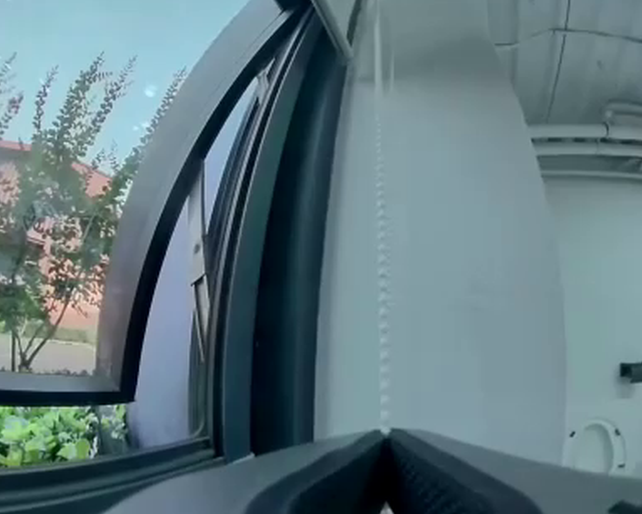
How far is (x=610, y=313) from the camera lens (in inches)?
37.81

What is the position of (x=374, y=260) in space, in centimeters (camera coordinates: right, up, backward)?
(5.2, -0.2, -24.8)

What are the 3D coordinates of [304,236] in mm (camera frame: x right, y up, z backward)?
(-17, 20, -261)

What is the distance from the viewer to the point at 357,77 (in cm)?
37.4

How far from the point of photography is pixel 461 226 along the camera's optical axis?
0.21 metres

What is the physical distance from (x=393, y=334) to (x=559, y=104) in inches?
85.01

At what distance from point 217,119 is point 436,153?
0.33 metres

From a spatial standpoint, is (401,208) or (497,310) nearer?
(497,310)

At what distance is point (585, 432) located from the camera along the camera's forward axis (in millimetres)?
652

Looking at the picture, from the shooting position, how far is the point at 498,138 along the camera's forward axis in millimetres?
218

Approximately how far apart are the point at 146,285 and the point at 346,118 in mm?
350

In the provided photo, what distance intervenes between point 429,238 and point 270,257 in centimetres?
15.8

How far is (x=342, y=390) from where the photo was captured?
0.22m

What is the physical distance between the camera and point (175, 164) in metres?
0.36

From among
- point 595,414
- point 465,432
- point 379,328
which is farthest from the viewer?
point 595,414

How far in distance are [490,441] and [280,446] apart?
0.18 meters

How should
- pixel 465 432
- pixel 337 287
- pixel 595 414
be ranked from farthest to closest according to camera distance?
1. pixel 595 414
2. pixel 337 287
3. pixel 465 432

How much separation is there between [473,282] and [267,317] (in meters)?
0.19

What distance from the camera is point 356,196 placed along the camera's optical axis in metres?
0.29

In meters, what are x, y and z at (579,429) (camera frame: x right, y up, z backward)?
(1.342, -0.875, -0.687)

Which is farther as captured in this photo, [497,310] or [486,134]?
[486,134]

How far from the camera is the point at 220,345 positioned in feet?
0.66

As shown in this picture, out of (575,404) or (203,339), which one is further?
(575,404)
